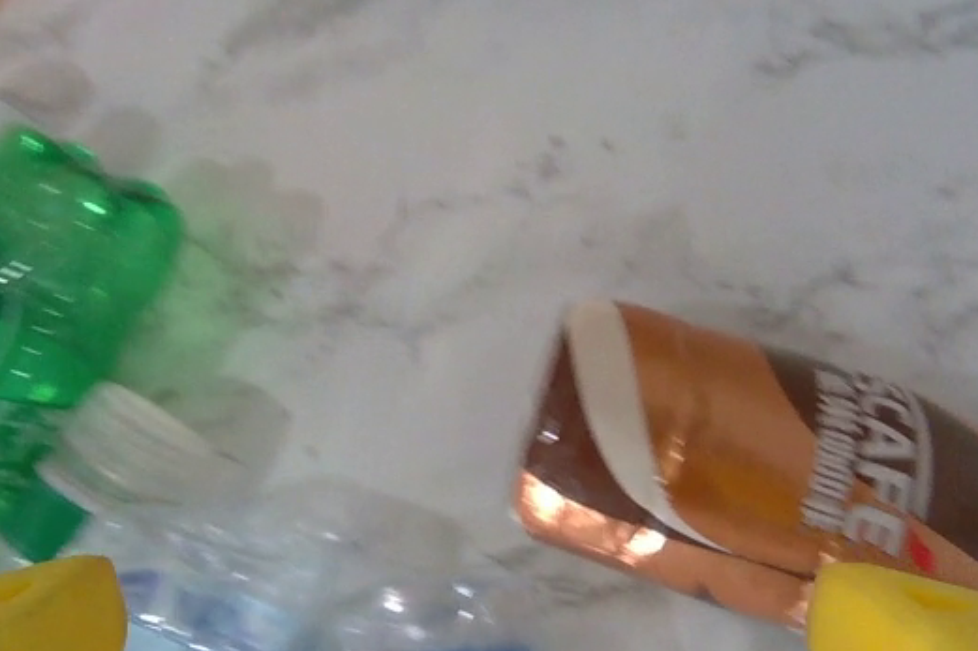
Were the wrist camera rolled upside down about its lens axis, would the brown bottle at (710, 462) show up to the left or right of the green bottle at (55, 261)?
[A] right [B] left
B

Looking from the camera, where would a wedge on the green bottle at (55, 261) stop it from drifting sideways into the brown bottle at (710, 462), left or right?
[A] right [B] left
A

